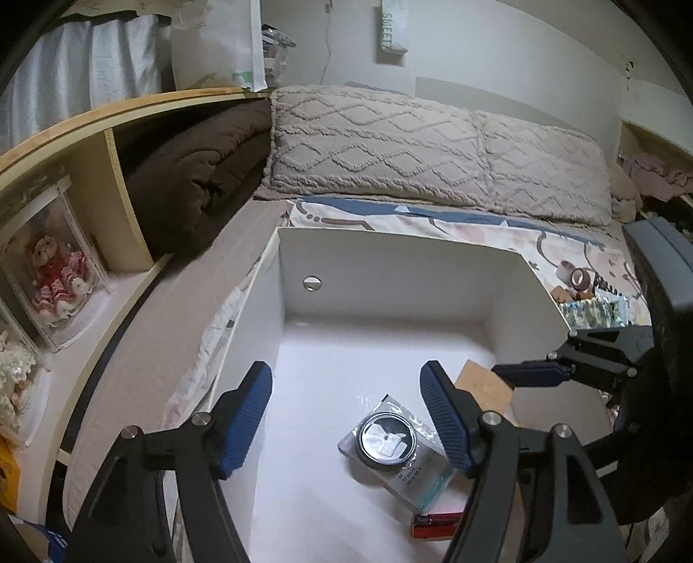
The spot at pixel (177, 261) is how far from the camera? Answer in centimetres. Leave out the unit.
41.1
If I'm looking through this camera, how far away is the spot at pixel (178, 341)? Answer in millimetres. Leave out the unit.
288
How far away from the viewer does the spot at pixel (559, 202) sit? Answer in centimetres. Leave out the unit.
63.6
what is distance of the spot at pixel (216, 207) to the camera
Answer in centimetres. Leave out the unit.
43.2
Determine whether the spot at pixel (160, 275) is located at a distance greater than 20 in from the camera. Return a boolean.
False
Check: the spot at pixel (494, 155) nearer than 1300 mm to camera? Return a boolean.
True
